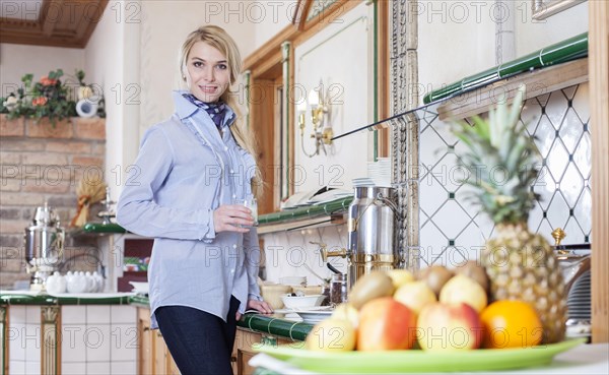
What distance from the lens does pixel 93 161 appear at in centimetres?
628

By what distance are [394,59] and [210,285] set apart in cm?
115

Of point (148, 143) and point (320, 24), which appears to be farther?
point (320, 24)

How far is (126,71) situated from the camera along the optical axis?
553 centimetres

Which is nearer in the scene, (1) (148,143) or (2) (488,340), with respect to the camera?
(2) (488,340)

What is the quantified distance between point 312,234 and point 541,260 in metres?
3.10

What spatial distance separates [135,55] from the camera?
5535mm

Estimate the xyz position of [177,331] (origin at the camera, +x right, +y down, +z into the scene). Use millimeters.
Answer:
(-313, 355, 2338)

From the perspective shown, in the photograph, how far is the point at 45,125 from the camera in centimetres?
612

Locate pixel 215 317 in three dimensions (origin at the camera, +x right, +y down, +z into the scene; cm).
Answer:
(-22, 33, 239)

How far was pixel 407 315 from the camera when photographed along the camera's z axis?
110 centimetres

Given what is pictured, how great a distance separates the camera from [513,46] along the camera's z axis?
2514mm

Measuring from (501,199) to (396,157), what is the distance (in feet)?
6.15

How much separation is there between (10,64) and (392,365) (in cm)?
677

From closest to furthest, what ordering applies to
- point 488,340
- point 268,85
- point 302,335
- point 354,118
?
point 488,340, point 302,335, point 354,118, point 268,85

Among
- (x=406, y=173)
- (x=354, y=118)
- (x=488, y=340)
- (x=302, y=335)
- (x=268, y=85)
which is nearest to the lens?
(x=488, y=340)

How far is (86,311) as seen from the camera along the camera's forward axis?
4492 mm

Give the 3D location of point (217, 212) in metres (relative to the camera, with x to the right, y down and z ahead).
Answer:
(-0.22, 0.06, 2.36)

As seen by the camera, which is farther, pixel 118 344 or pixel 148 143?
pixel 118 344

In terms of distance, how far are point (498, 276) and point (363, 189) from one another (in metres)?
1.82

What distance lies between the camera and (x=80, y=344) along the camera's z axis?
443cm

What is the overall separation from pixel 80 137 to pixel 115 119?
0.60 m

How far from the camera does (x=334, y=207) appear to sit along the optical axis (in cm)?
338
